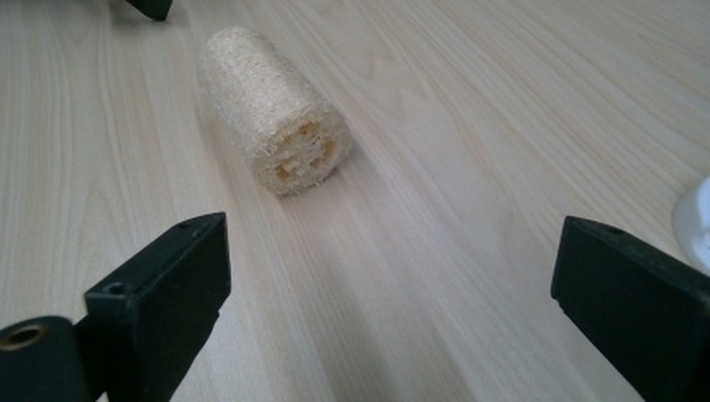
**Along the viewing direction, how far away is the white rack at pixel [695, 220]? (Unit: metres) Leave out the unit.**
0.155

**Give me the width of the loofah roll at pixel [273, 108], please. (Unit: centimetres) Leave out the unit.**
4.1

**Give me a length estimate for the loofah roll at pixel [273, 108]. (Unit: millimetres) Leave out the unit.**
85

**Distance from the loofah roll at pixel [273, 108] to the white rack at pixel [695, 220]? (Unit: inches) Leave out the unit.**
7.3

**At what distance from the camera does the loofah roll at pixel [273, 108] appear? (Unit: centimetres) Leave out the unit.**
14.8

